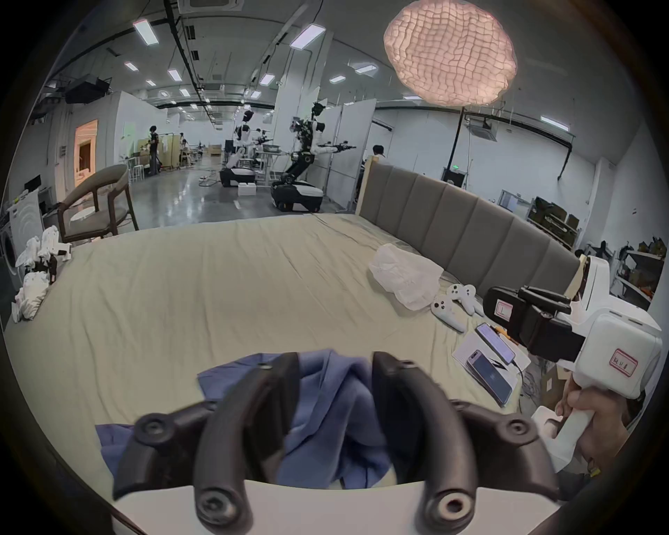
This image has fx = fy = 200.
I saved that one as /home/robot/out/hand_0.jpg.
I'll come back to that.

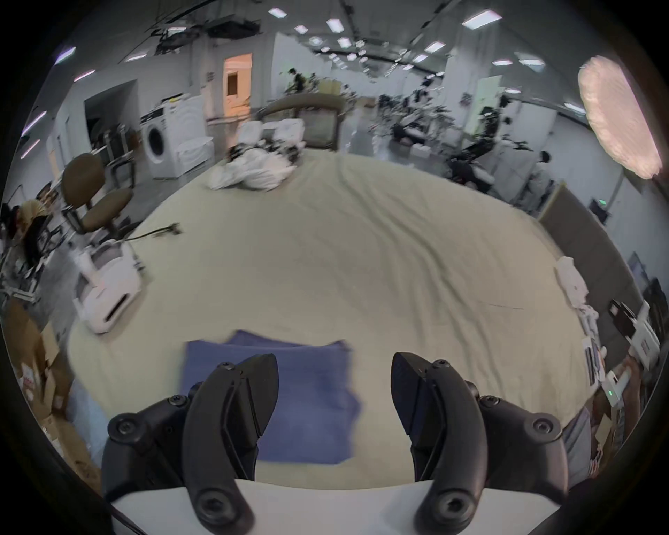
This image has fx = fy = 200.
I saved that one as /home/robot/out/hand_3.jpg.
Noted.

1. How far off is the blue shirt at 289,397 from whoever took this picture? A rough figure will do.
approx. 24 cm
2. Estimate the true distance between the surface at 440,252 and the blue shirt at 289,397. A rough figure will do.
approx. 48 cm
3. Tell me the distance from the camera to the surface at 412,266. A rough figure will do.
approx. 43 cm
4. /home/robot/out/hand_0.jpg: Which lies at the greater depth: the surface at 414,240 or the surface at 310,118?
the surface at 310,118
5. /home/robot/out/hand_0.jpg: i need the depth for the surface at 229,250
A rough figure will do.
approx. 60 cm
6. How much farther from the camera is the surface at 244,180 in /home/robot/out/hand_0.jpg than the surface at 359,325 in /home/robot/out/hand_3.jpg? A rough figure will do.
291 cm
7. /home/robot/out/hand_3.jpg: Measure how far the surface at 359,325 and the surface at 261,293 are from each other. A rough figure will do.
approx. 19 cm
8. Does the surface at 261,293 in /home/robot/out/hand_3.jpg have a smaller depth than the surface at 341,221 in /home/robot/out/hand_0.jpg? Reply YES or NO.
YES
